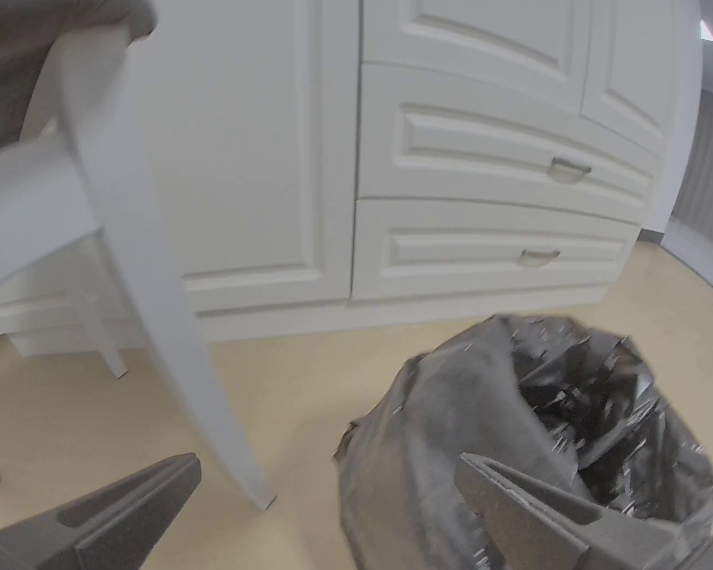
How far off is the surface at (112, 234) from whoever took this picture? ~8.1 centimetres
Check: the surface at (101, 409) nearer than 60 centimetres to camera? Yep
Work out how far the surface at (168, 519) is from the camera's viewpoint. ~5.5 centimetres
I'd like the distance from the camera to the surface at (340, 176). ~38.3 centimetres
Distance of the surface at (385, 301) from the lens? ~53.2 centimetres
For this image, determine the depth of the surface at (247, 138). ~32.6 centimetres
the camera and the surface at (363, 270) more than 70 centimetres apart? Nope
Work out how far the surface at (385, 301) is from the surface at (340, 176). ~24.6 centimetres
